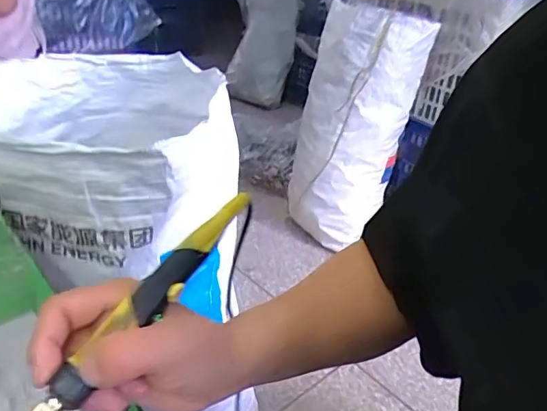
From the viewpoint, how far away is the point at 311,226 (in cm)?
162.3

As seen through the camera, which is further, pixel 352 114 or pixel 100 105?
pixel 352 114

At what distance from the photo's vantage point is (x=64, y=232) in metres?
0.556

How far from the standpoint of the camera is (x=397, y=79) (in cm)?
146.5

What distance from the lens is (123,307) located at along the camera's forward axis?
0.831ft

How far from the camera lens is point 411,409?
3.742 ft

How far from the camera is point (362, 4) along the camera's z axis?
154.2 cm

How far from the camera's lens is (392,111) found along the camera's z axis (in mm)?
1515

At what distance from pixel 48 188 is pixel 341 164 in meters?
1.114

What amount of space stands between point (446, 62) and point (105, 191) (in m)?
1.295

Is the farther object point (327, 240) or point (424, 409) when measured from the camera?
point (327, 240)

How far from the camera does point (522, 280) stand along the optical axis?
287mm

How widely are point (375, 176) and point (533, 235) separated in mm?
1330

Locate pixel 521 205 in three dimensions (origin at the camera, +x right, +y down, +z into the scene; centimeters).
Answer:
(14.5, 0.0, 27.9)

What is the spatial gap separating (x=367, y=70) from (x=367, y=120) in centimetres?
16.3

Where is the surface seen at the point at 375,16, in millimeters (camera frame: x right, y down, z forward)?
(289, -535, 1355)

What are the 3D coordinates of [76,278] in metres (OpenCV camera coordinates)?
(-0.234, 0.087, 0.588)

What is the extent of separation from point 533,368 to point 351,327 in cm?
12.8

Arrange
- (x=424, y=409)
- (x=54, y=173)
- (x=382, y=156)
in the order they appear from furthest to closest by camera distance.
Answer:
(x=382, y=156) > (x=424, y=409) > (x=54, y=173)

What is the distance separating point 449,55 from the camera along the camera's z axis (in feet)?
4.894

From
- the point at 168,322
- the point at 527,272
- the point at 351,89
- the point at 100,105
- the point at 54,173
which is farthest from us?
the point at 351,89

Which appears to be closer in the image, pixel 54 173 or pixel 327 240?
pixel 54 173

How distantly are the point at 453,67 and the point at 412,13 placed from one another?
0.752 feet
